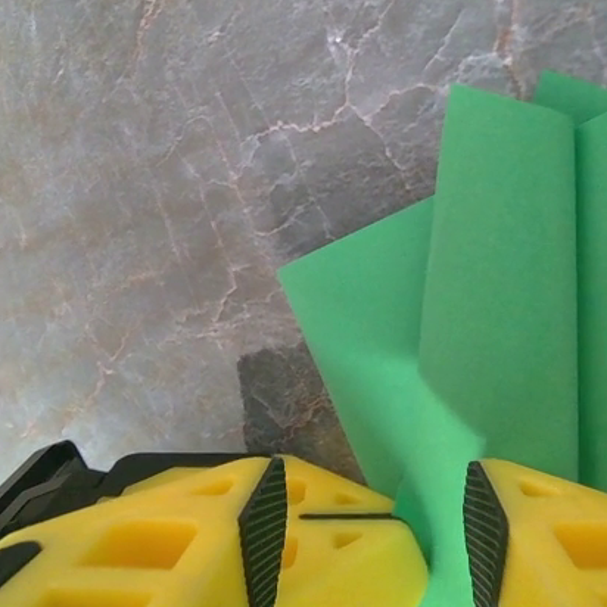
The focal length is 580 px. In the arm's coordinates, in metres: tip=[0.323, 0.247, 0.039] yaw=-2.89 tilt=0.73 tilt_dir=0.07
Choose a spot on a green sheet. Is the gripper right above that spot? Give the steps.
Green sheet: at (464, 321)
Where the gripper would land: (436, 437)
Gap right in the picture: about 0.005 m
Gap up in the picture: about 0.024 m
Picture right, in the arm's axes = (cos(yaw), sin(yaw)) = (cos(-2.89), sin(-2.89)) = (-0.969, -0.249)
Picture up, in the arm's axes = (-sin(yaw), cos(yaw)) = (0.249, -0.969)
Move = gap right * picture right + gap up * picture up = 0.005 * (-0.969, -0.249) + 0.024 * (0.249, -0.969) = (0.001, -0.025) m
New position = tip + move = (0.323, 0.247) + (0.001, -0.025) = (0.324, 0.222) m
Length of the move = sqrt(0.001^2 + (-0.025)^2) = 0.025 m
Lined up (within 0.02 m)? 0.025 >= 0.02, so no
